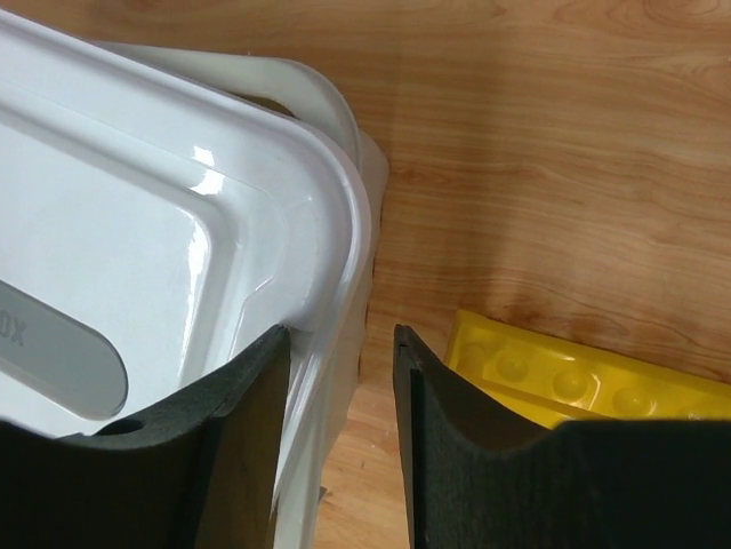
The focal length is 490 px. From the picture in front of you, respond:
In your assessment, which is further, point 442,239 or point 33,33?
point 442,239

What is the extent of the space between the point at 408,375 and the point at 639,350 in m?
0.222

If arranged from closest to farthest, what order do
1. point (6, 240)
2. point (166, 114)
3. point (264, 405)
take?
point (264, 405) < point (166, 114) < point (6, 240)

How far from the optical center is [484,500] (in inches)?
2.02

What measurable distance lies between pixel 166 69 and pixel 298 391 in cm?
11.0

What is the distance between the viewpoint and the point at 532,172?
26.8 centimetres

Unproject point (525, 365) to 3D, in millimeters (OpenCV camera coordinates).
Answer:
(91, 52, 281)

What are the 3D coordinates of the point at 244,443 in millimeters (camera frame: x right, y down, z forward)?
(-21, 30, 87)

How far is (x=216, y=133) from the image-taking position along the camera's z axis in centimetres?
14.4

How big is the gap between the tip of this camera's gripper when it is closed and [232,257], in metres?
0.042

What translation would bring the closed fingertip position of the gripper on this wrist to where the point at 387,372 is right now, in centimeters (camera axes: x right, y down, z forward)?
(2.2, 4.5, 17.4)

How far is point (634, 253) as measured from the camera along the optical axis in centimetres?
26.2

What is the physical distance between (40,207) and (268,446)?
0.127 metres

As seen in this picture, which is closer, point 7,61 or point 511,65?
point 7,61

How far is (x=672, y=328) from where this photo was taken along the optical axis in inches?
10.41

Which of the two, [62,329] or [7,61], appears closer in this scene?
[7,61]

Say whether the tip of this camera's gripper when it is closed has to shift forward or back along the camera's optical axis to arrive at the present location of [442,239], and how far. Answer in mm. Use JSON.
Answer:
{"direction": "forward", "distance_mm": 142}

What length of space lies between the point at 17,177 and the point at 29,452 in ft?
0.567

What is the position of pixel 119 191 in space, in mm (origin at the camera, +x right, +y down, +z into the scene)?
(-80, -27, 157)

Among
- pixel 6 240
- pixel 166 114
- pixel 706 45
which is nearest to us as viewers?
pixel 166 114

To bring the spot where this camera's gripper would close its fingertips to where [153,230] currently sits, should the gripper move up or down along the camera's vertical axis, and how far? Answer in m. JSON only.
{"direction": "up", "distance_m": 0.033}

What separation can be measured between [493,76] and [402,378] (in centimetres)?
20.7

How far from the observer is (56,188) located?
16.6cm

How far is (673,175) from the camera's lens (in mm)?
248

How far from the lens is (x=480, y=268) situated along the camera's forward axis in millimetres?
288

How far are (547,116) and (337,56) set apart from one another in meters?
0.124

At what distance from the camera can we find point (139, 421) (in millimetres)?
76
